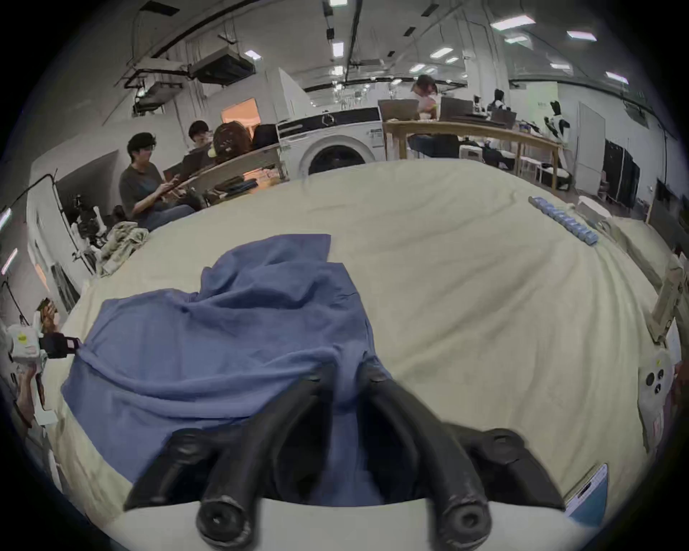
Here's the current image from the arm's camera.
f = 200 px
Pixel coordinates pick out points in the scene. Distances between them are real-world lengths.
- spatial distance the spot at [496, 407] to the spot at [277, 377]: 15.1 centimeters
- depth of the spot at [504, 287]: 17.0 centimeters
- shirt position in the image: [243, 316]
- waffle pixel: Not in view
